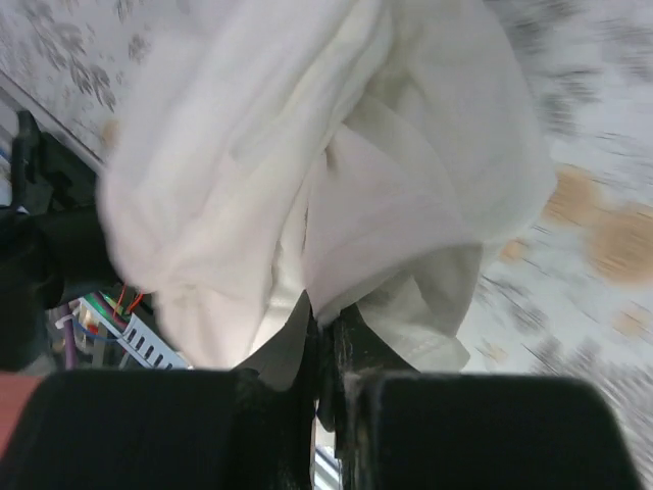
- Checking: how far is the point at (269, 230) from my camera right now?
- 0.167 m
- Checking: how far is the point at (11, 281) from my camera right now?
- 0.204 m
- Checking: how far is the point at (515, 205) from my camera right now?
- 0.198 m
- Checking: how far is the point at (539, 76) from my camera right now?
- 0.193 m
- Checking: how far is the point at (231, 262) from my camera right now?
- 0.180 m
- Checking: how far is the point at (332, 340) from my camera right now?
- 0.102 m
